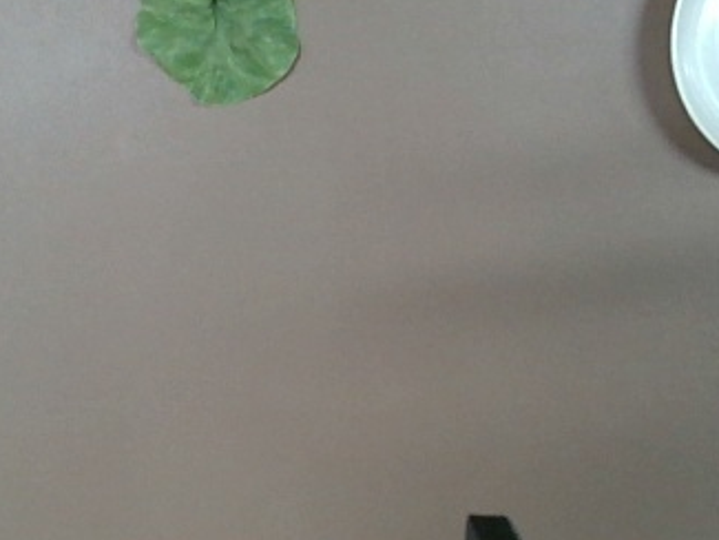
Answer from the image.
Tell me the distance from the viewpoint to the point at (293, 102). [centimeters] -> About 60.8 centimeters.
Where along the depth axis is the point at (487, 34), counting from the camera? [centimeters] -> Its depth is about 61.0 centimeters.
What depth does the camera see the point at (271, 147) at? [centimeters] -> 61.3 centimeters from the camera.
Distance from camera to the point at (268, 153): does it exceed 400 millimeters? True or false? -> True.
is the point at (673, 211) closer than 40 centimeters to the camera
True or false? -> False.
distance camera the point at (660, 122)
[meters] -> Roughly 0.635 meters.
